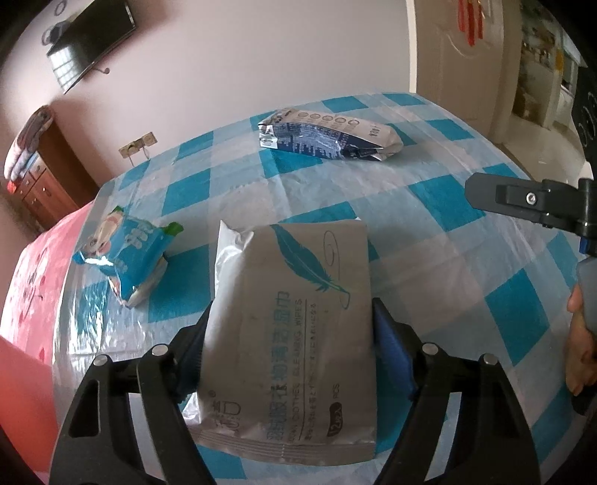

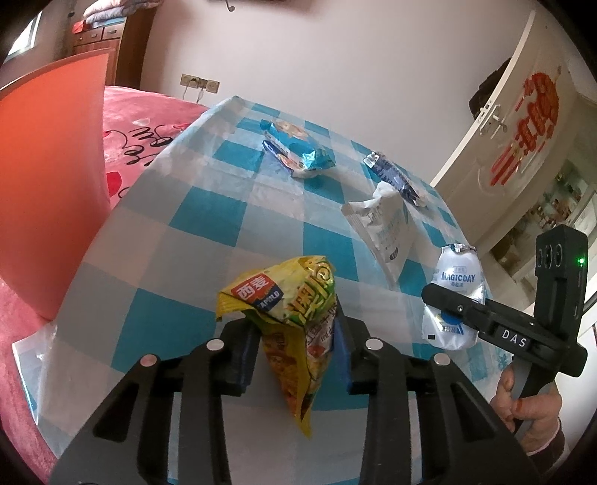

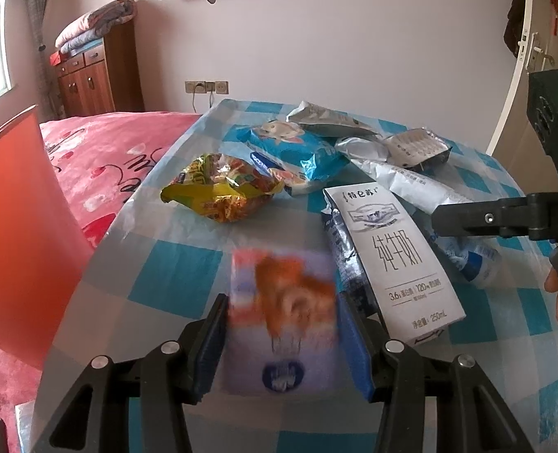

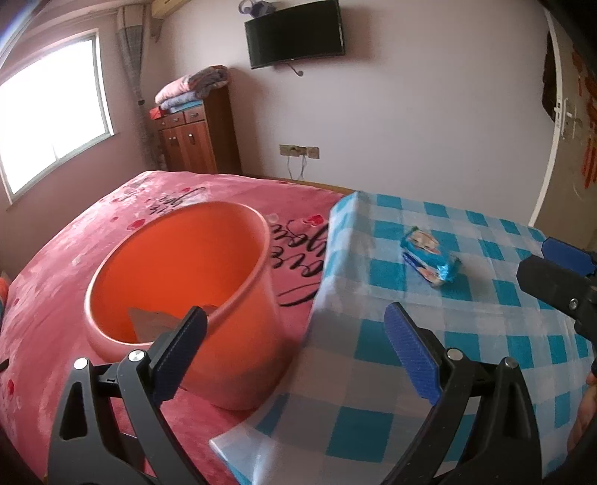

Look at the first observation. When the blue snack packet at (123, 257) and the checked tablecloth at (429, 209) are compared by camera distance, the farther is the checked tablecloth.
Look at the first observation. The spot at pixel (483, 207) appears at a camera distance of 8.3 cm.
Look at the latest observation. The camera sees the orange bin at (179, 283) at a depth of 29.8 cm.
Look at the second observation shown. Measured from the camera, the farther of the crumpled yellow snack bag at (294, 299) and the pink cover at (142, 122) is the pink cover.
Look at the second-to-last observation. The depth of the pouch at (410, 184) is 15.8 cm.
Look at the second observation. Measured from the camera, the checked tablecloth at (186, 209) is 17.4 cm away.
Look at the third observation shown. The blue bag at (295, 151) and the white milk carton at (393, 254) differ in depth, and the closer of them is the white milk carton.
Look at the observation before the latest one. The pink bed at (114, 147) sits 52.2 cm from the camera.
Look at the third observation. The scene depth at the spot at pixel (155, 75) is 146.9 cm.
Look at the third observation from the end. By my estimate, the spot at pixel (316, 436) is 10.2 cm from the camera.
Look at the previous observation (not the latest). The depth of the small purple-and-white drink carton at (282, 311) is 9.7 cm.
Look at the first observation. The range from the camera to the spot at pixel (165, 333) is 13.0 cm.
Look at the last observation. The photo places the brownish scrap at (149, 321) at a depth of 20.4 cm.
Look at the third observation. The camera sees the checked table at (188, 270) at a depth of 16.5 cm.
